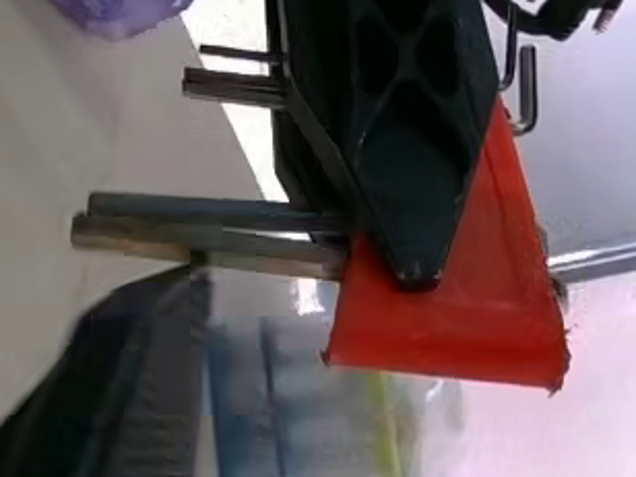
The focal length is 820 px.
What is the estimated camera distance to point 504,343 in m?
0.10

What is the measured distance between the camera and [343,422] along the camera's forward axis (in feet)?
1.56

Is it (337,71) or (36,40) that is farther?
(36,40)

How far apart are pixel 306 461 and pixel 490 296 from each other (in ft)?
1.30

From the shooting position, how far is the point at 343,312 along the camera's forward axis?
0.313 ft

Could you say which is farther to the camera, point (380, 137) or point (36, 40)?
point (36, 40)

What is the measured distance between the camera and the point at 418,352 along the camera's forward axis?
9.5 centimetres

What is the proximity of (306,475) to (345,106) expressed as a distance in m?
0.41

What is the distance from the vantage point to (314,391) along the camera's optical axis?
48.1cm

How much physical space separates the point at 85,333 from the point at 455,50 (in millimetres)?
54

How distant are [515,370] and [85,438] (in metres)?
0.05

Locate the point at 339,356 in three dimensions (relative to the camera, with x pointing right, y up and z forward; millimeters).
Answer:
(3, -14, 94)

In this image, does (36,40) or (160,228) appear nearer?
(160,228)

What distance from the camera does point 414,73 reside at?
0.323 ft

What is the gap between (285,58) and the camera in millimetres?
110

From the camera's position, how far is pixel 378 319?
0.312 ft

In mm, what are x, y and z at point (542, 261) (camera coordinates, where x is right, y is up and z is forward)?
(29, -3, 104)

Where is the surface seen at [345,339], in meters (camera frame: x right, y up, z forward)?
(0.003, -0.012, 0.094)

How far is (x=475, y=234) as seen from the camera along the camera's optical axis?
0.10 metres
